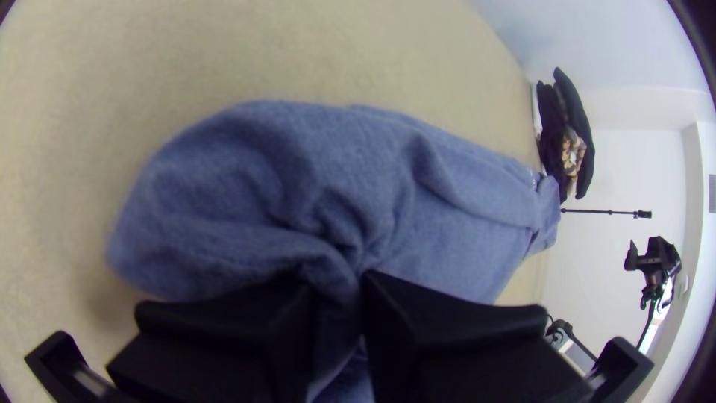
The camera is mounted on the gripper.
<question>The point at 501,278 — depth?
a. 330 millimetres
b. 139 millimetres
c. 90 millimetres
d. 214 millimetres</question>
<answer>d.</answer>
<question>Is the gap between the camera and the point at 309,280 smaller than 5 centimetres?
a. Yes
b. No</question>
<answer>b.</answer>
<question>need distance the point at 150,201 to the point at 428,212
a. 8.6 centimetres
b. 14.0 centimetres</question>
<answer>b.</answer>
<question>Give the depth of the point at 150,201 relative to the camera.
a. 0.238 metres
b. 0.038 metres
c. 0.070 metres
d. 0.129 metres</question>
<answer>c.</answer>
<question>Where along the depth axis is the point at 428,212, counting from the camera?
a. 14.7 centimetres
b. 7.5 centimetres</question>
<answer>a.</answer>
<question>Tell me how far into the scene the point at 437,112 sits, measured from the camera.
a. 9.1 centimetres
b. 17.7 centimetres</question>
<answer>b.</answer>
